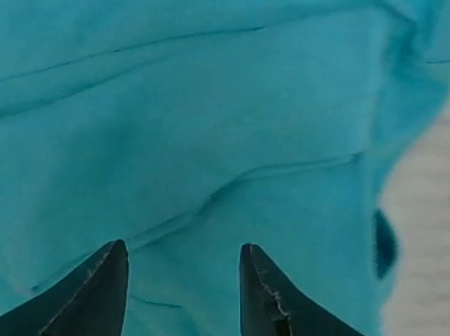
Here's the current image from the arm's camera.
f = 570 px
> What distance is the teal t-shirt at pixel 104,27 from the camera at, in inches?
8 inches from the camera.
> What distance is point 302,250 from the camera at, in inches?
9 inches from the camera.
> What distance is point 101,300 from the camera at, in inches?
4 inches from the camera.
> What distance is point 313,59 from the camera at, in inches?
8 inches from the camera.
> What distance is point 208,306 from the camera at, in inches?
9 inches from the camera.
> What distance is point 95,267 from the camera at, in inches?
5 inches from the camera.
